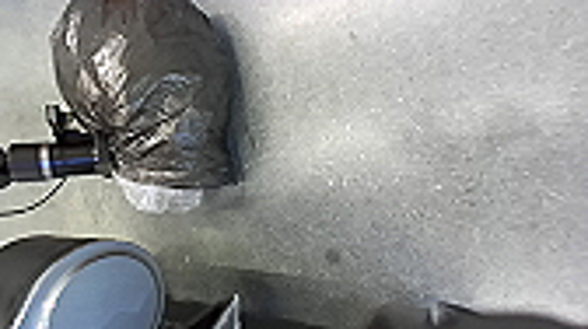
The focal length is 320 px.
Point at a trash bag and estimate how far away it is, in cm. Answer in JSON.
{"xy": [141, 61], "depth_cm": 41.7}
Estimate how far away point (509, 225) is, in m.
0.343
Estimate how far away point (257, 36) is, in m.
0.487
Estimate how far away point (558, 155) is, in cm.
31.5
